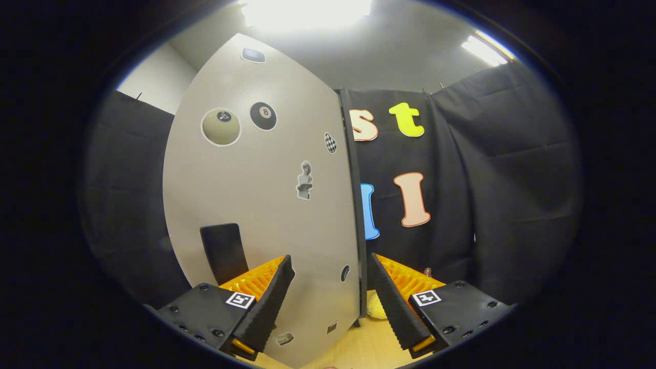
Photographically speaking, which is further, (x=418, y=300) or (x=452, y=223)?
(x=452, y=223)

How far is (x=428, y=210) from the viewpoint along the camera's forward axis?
0.720 metres

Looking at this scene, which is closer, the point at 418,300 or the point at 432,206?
the point at 418,300

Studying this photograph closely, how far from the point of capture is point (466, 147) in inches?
25.37

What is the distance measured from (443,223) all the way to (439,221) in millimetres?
26

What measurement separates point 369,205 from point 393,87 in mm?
822

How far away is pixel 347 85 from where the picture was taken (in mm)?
829

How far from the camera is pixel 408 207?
0.731 metres

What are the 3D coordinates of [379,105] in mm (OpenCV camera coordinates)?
(259, -538, 780)

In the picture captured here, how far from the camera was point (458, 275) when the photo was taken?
25.75 inches

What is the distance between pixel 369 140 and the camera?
76.9cm

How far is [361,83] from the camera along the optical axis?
0.816 meters

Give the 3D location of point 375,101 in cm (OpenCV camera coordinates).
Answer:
(24.3, -57.2, 78.4)

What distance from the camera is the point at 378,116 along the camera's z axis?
0.775m

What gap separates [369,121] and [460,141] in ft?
1.708

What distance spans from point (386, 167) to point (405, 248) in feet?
1.501
